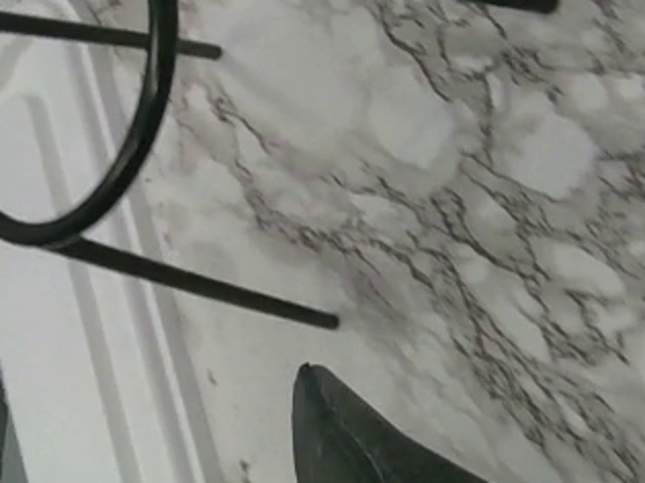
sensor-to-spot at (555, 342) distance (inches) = 9.8
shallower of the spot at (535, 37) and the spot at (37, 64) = spot at (535, 37)
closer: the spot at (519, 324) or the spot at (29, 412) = spot at (519, 324)
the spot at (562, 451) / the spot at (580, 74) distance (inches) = 3.9
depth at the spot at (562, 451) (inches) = 9.7
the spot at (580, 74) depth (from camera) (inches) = 9.7
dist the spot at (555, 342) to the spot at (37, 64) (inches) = 9.2
